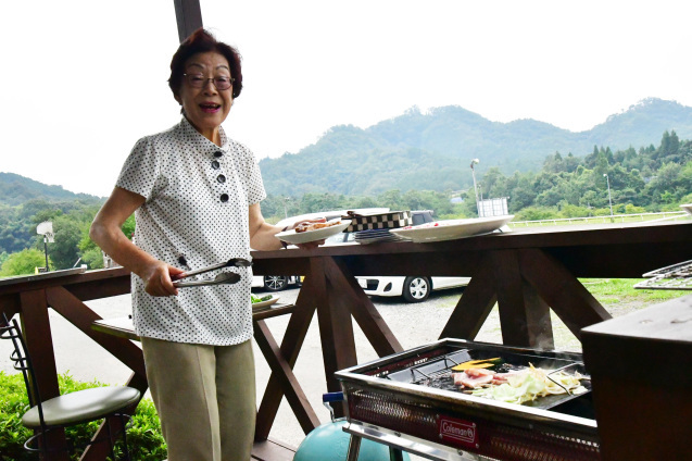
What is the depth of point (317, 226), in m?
2.02
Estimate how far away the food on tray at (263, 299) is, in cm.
259.8
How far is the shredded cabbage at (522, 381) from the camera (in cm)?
123.6
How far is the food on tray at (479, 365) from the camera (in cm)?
150.7
